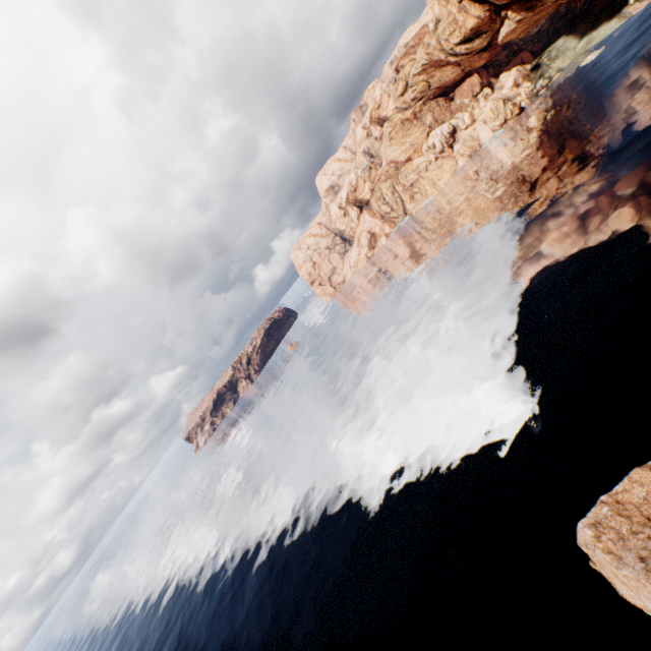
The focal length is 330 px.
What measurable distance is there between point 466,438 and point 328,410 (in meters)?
38.4

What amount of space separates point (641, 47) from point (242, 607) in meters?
114

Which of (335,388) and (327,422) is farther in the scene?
(335,388)

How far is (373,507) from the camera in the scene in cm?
3919

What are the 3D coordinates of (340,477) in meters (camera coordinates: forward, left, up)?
(49.16, -2.23, -22.97)

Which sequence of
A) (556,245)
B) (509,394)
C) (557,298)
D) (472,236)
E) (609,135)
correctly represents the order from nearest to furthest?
(509,394) < (557,298) < (556,245) < (609,135) < (472,236)

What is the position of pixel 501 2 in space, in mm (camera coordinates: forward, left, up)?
(74875, -40596, 74290)

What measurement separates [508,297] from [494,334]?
248 inches

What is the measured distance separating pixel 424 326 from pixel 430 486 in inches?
1178

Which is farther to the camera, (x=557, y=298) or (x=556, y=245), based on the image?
(x=556, y=245)

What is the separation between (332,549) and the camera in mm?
40469

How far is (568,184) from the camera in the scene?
49125 millimetres

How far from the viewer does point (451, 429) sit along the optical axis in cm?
3694

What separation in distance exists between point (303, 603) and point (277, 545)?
1415 centimetres

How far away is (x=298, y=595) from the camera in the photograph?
40.2m

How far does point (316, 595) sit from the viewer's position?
37625 millimetres

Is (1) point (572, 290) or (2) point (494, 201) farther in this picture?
(2) point (494, 201)

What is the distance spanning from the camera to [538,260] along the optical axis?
142ft

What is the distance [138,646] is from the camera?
7219 cm

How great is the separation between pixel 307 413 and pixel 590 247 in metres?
61.6

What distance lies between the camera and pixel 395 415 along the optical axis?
4778cm

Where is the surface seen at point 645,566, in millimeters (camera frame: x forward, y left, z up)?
(16938, -16646, -12518)

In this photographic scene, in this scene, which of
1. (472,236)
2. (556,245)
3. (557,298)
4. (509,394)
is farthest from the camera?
(472,236)
